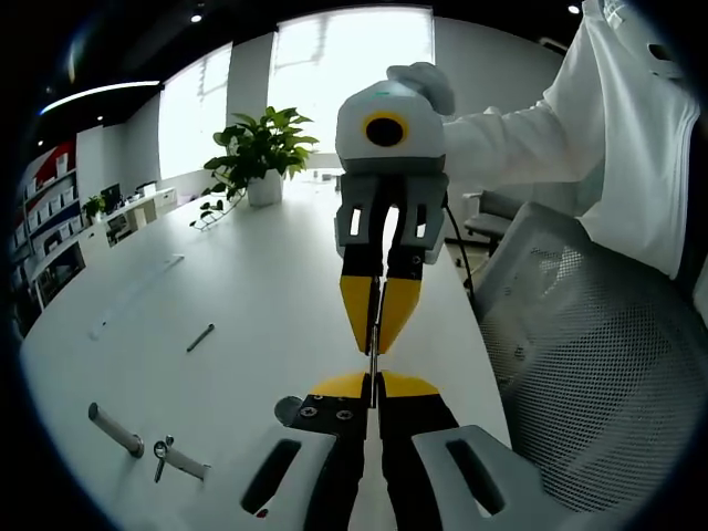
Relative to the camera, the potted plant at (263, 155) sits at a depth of 0.596 meters.
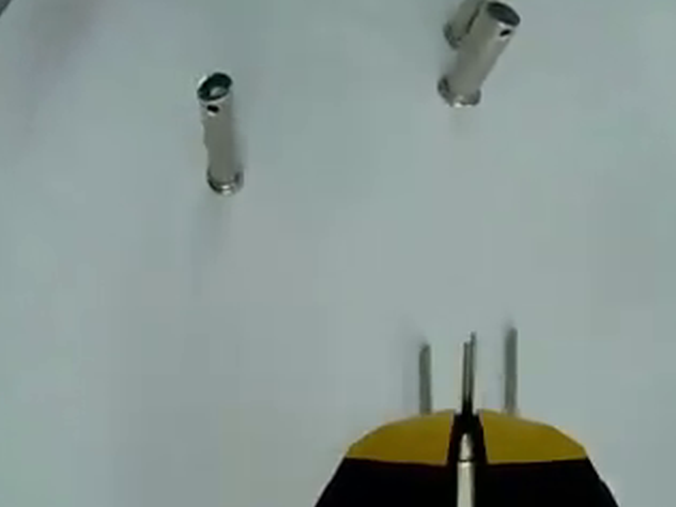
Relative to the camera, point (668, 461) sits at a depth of 0.179 meters.
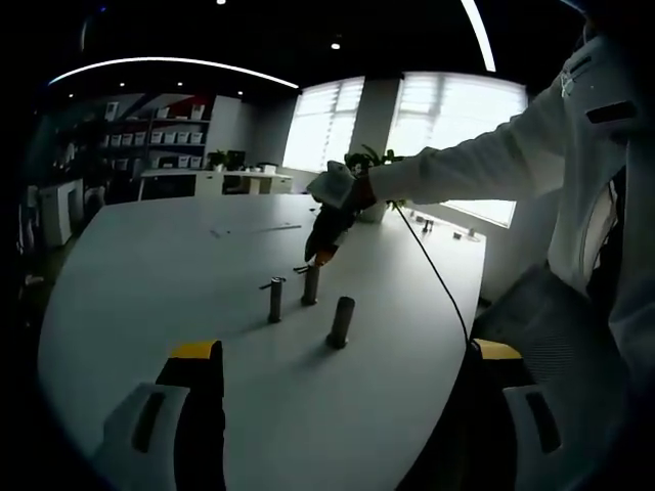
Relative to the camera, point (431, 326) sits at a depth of 0.320 meters.
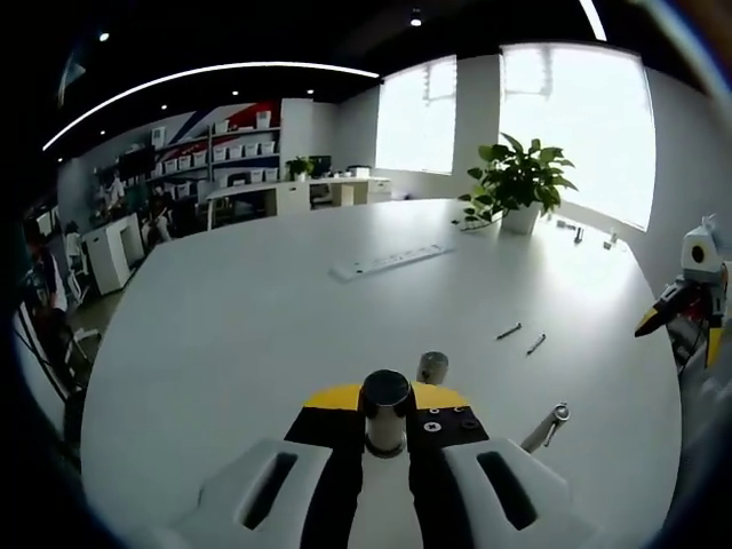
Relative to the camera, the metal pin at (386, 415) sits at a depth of 0.094 meters.
